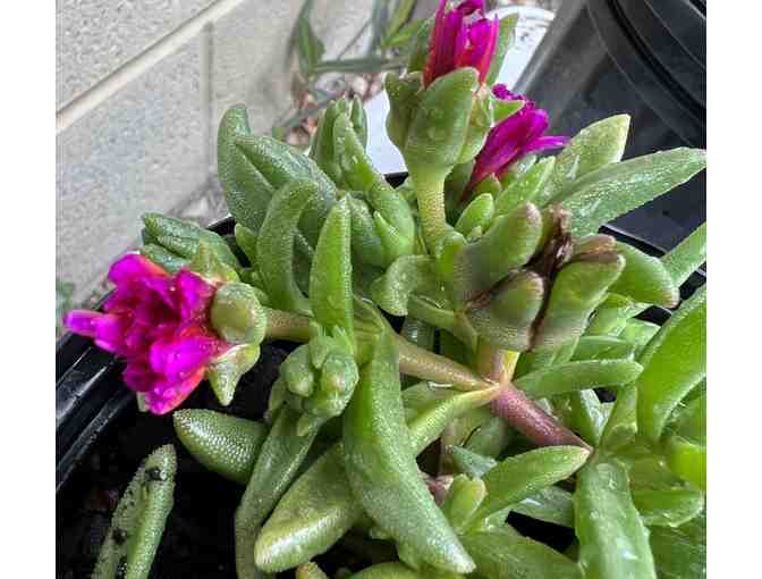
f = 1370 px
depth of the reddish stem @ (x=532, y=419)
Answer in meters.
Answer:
Roughly 0.270m.
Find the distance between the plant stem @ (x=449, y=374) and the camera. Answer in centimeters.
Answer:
It's about 26.5cm away.
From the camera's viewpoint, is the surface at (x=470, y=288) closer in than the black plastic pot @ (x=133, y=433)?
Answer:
Yes.
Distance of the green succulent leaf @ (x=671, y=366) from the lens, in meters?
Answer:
Approximately 0.257m.
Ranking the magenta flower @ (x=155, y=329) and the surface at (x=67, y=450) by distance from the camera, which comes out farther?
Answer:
The surface at (x=67, y=450) sits farther back.
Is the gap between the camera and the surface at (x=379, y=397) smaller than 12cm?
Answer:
No.
